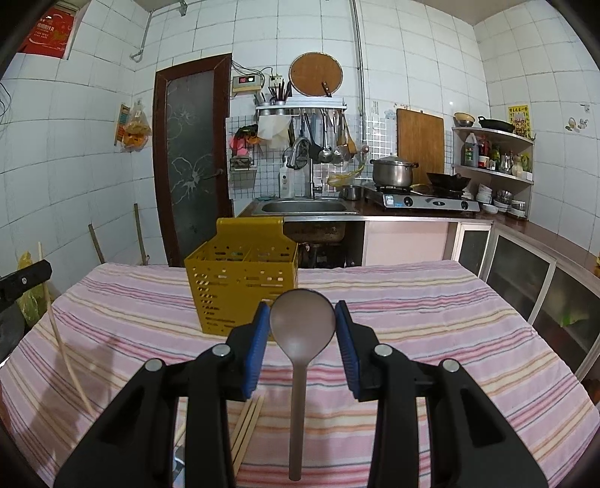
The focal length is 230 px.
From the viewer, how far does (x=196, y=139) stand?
1438mm

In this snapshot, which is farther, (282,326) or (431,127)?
(431,127)

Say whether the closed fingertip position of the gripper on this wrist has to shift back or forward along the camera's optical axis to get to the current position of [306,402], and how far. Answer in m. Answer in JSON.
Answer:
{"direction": "forward", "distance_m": 0.089}

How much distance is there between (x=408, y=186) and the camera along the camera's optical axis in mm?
1189

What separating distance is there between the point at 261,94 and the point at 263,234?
1.396m

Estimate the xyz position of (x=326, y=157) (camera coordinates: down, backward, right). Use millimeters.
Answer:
(-560, -1374, 161)

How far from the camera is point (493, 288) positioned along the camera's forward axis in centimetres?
112.5

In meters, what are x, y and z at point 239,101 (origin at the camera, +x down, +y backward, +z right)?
(-1.007, -1.338, -0.424)

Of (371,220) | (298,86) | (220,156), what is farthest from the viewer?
(220,156)

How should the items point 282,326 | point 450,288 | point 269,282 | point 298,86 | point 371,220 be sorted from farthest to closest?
point 298,86 → point 371,220 → point 450,288 → point 269,282 → point 282,326

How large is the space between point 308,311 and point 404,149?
1.707 m

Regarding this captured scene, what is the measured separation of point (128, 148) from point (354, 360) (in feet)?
6.727

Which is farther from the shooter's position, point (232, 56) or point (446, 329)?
point (232, 56)

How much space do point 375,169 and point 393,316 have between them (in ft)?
3.593

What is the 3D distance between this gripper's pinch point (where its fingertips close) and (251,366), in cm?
5.8

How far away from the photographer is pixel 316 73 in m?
1.267

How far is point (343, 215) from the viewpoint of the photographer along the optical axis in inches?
41.87

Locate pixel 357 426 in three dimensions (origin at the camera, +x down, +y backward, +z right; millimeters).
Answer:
(189, -183, 60)

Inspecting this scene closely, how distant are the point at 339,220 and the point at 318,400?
90.7 cm

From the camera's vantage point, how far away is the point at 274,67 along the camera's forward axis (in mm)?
1250

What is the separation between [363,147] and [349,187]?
29.6cm

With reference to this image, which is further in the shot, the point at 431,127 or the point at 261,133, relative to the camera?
the point at 431,127

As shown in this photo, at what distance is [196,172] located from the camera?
60.13 inches

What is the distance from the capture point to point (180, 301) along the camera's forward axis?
399 millimetres

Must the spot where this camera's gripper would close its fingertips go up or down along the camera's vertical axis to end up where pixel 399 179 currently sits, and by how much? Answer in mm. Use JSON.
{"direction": "up", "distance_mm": 406}

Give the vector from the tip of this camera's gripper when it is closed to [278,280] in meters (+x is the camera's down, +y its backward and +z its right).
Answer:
(0.006, -0.159, -0.029)

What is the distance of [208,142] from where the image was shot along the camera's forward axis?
1.452 m
